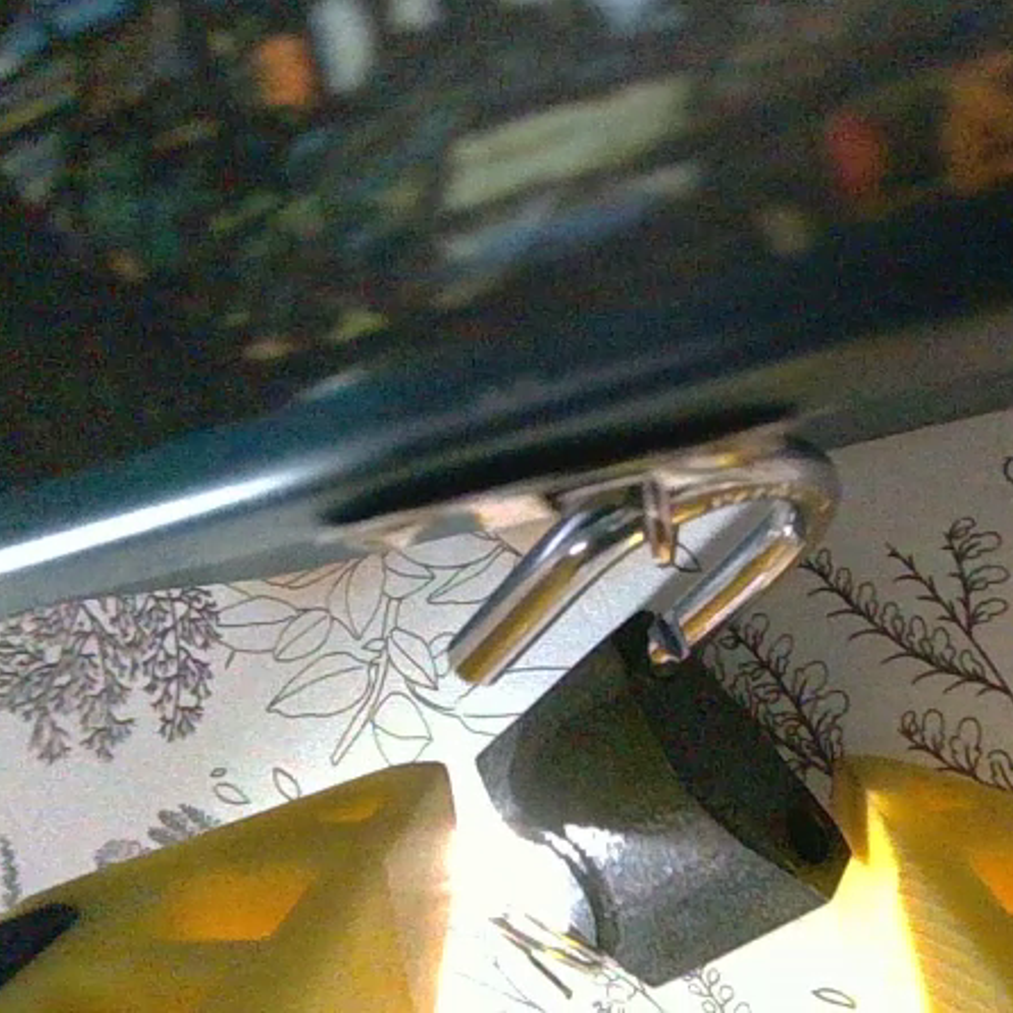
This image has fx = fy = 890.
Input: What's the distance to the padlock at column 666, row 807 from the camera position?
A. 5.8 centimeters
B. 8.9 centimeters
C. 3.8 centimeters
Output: B.
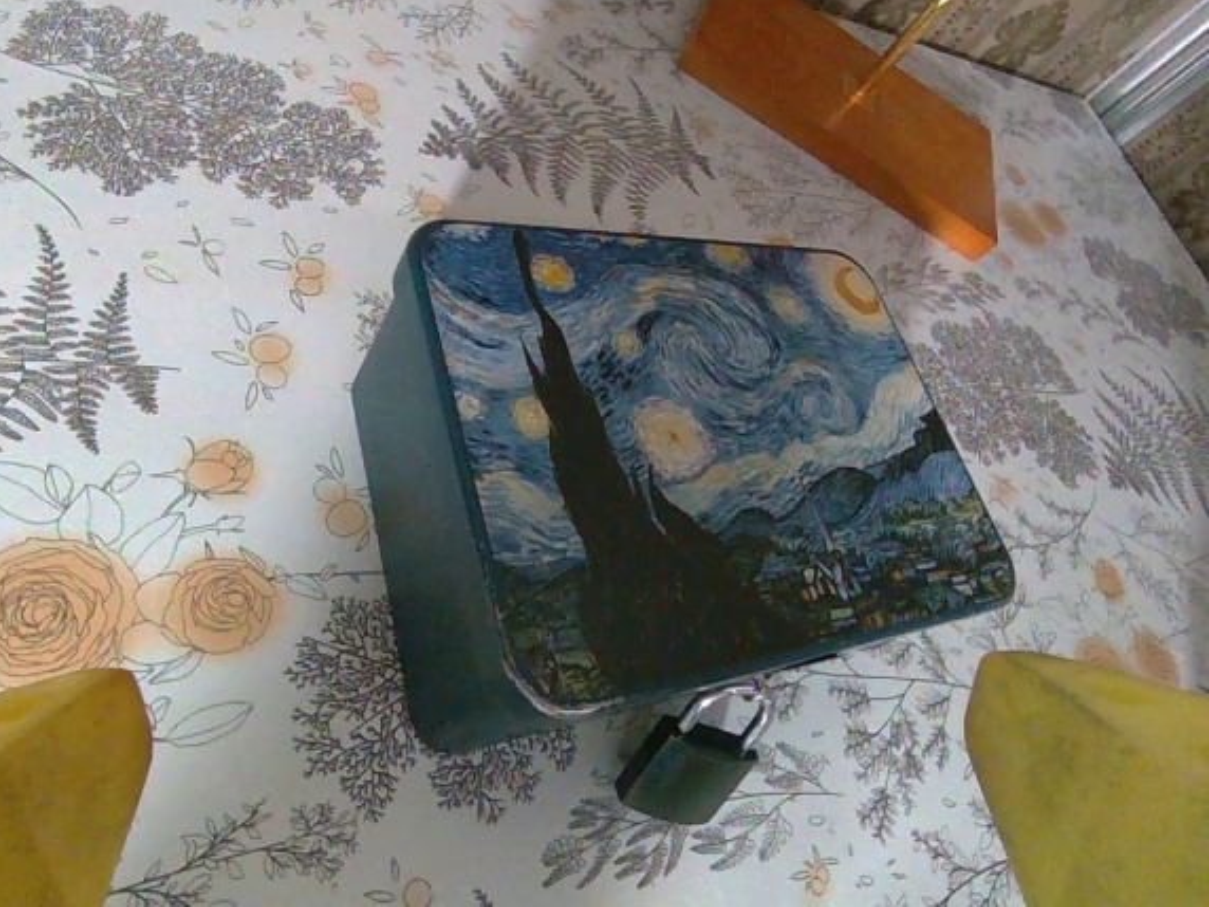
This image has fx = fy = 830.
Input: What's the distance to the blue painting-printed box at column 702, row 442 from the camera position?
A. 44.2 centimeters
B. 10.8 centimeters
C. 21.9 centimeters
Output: C.
